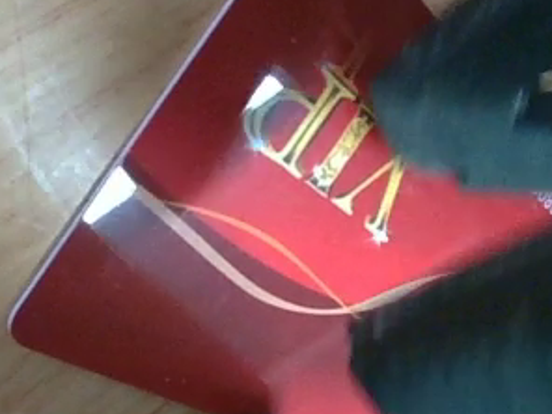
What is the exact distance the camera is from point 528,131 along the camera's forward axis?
8.2cm

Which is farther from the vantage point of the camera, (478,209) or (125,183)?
(478,209)

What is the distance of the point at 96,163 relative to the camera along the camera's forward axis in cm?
6.8

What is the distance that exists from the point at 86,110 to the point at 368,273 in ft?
0.149

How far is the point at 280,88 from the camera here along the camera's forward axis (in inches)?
3.00

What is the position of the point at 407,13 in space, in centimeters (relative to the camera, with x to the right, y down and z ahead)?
(1.5, -2.2, 8.2)

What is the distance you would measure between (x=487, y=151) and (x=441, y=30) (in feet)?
0.055

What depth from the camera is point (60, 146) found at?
65mm

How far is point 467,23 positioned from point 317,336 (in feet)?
0.144

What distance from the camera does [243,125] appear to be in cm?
7.5

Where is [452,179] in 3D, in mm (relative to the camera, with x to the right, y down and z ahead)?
(23, -4, 97)

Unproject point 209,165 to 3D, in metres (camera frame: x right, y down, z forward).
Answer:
(-0.007, -0.004, 0.075)

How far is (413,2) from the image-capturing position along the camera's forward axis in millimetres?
82

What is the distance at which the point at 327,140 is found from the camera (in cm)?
8.3

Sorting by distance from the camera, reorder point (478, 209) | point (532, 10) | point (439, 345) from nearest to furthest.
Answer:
point (439, 345), point (532, 10), point (478, 209)

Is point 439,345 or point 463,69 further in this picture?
point 463,69

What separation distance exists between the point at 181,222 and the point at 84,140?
1.5 cm

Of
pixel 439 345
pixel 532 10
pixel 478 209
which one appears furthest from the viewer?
pixel 478 209

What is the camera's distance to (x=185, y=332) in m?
0.083

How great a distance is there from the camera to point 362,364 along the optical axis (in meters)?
0.056

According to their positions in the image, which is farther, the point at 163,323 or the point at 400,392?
the point at 163,323
